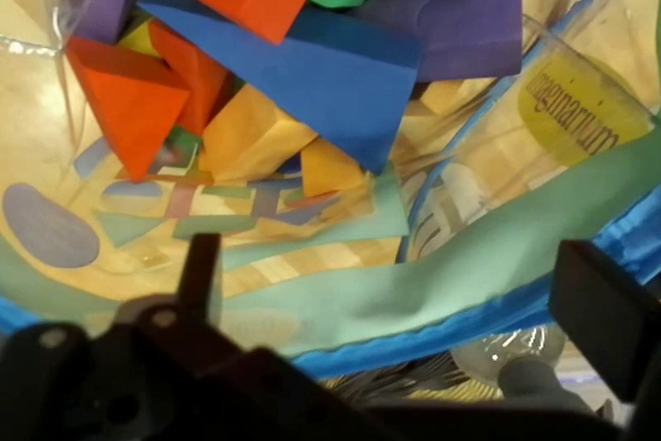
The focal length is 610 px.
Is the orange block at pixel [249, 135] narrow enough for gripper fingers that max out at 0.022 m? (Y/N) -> N
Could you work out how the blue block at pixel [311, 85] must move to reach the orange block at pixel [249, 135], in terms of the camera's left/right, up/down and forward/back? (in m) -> left 0.034 m, down 0.021 m, forward 0.042 m
